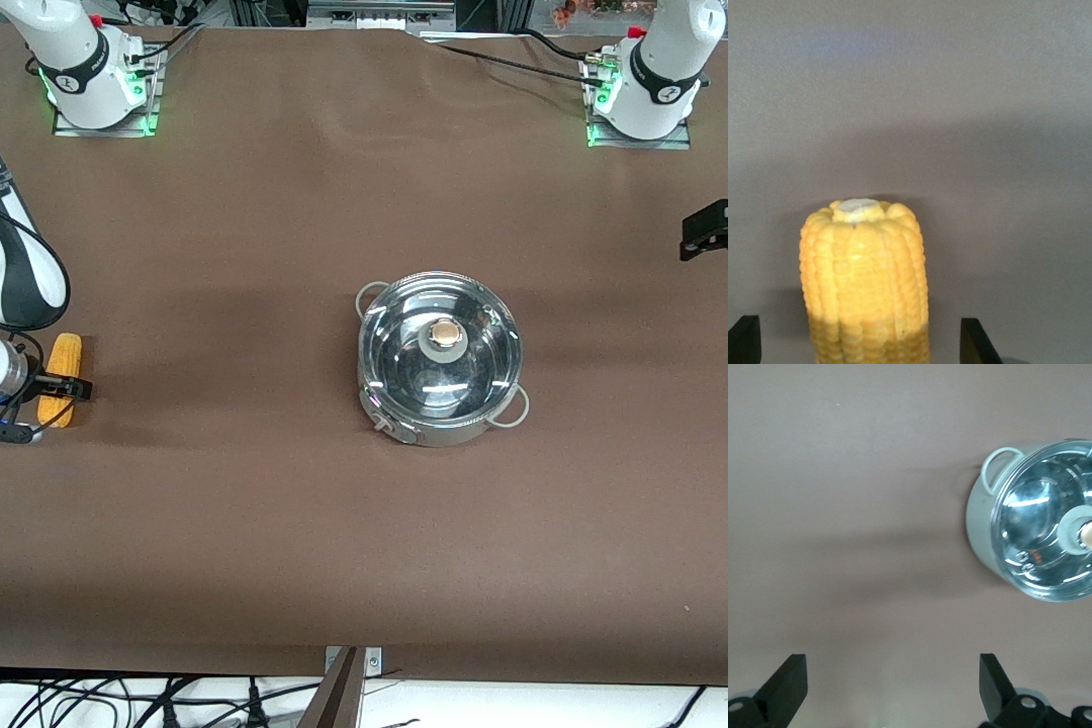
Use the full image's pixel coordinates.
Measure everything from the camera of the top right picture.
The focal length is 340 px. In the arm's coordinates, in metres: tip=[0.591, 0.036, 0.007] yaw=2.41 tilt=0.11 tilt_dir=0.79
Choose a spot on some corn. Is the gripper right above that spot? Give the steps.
Corn: at (864, 297)
Going straight down, the gripper lands at: (863, 325)
Offset right in the picture ≈ 0.003 m
Offset up in the picture ≈ 0.034 m
Picture right, in the arm's axes = (cos(yaw), sin(yaw)) = (cos(2.41), sin(2.41)) = (-0.744, 0.668)
Picture up, in the arm's axes = (-sin(yaw), cos(yaw)) = (-0.668, -0.744)
Move = offset right × picture right + offset up × picture up = 0.003 × (-0.744, 0.668) + 0.034 × (-0.668, -0.744) = (-0.025, -0.023) m
Goal = tip + move = (0.591, 0.036) + (-0.025, -0.023) = (0.566, 0.013) m
Length of the move = √((-0.025)² + (-0.023)²) = 0.034 m
Lined up (within 0.02 m)? 0.034 ≥ 0.02, so no
